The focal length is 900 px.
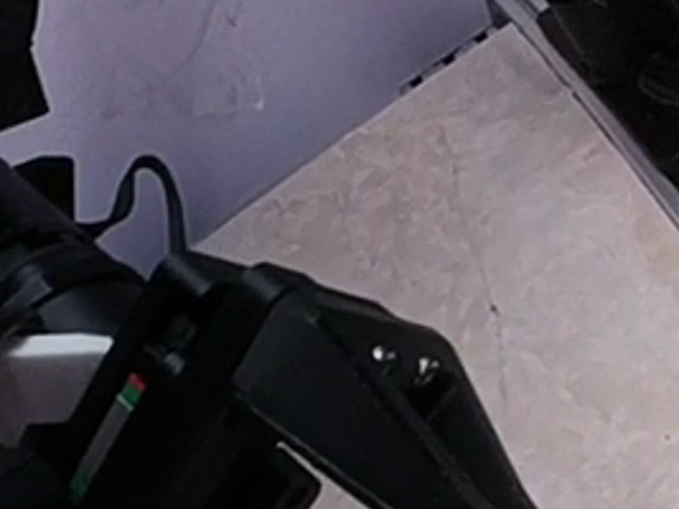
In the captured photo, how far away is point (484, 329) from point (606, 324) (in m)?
0.07

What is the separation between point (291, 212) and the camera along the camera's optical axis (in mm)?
622

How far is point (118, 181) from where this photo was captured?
0.73m

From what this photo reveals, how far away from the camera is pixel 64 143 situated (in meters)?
0.71

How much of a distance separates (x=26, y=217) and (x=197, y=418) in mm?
88

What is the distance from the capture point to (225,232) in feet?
2.19

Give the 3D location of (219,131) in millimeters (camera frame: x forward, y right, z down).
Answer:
(725, -96, -101)

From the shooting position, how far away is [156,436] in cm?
15.9

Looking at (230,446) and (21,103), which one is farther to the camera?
(21,103)

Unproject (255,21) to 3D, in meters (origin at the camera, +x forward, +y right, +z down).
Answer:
(0.676, -0.063, -0.180)

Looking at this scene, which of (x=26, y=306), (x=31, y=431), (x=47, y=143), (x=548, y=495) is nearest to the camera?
(x=31, y=431)

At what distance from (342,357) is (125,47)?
57.6 centimetres

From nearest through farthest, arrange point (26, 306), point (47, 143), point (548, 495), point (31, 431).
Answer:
point (31, 431), point (26, 306), point (548, 495), point (47, 143)

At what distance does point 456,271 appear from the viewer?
478mm

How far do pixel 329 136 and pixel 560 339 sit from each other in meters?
0.38

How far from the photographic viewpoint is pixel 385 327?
16.6 centimetres

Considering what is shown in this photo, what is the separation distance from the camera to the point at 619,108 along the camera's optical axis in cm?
46.6

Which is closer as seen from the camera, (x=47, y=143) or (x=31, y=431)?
(x=31, y=431)

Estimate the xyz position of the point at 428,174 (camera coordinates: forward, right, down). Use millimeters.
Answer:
(553, 55, -50)

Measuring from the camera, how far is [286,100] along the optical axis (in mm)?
717

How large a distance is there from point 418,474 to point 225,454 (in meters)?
0.04

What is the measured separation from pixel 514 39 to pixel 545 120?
0.11 meters
